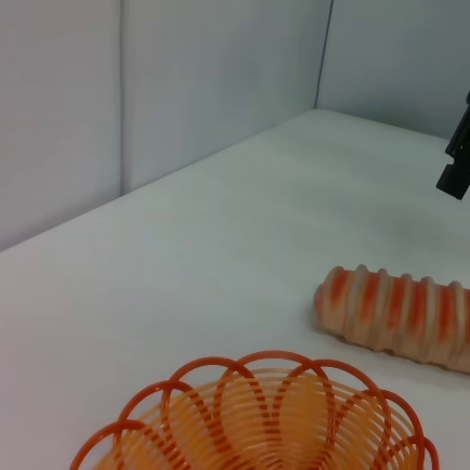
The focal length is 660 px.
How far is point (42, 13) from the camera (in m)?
0.442
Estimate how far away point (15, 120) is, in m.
0.449
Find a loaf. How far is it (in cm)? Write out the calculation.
Pixel: (431, 321)
Edges: (423, 362), (439, 285)
Span in the image = sqrt((439 - 423)^2 + (362 - 285)^2) = 79 px
Actual span ≈ 5.0 cm
Depth = focal length * actual span / span in the image = 660 * 5.0 / 79 = 41.8 cm
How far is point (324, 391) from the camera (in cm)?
33.2
